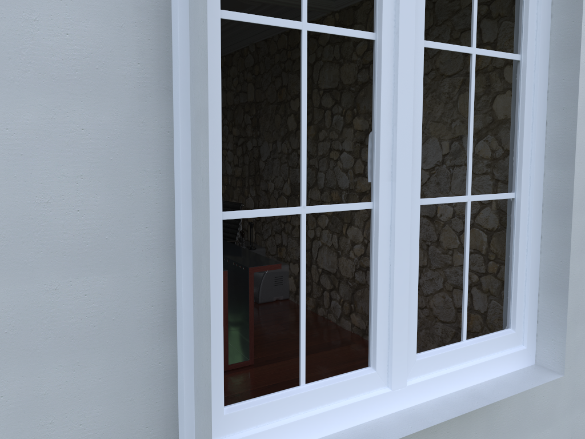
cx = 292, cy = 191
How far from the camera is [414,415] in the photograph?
1725 mm

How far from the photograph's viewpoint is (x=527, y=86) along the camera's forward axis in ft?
6.56

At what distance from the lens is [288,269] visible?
5.30m

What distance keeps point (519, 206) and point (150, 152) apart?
57.7 inches

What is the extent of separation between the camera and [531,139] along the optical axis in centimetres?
204

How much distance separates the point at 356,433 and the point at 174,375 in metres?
0.62

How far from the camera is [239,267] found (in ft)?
12.4

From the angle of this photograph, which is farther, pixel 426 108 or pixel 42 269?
pixel 426 108

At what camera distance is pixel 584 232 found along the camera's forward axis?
2.50 m

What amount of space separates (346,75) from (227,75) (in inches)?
101

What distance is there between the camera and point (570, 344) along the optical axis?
2.51 metres

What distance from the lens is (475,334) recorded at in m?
3.25

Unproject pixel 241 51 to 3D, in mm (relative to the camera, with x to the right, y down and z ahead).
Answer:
(-616, -1680, 6098)

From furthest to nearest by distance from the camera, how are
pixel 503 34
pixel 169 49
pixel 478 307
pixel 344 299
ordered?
1. pixel 344 299
2. pixel 478 307
3. pixel 503 34
4. pixel 169 49

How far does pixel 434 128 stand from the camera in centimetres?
347

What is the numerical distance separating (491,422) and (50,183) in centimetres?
206

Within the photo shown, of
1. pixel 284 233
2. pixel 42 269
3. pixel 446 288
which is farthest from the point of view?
pixel 284 233

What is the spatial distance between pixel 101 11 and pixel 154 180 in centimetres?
46

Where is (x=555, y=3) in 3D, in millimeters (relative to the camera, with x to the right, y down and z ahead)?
(1041, -744, 2001)

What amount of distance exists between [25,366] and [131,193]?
1.65 ft

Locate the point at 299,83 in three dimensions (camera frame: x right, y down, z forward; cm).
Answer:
(6, -106, 499)

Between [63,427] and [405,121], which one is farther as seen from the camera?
[405,121]

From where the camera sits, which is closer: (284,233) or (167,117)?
(167,117)
